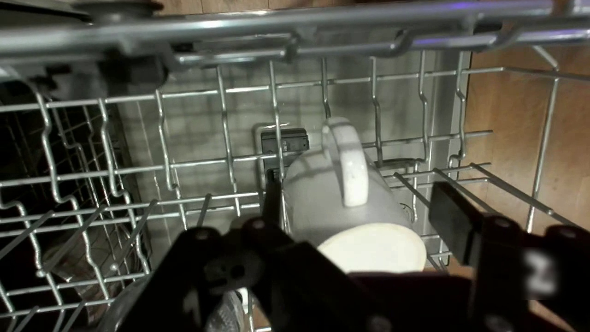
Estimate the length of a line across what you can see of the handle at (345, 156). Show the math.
Physical span ~ 5.9 cm
Edges: (331, 117), (362, 204)
Apparent span = sqrt((362 - 331)**2 + (204 - 117)**2) = 92 px
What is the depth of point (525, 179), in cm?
100.9
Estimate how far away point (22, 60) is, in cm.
8.7
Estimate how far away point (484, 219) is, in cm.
13.3
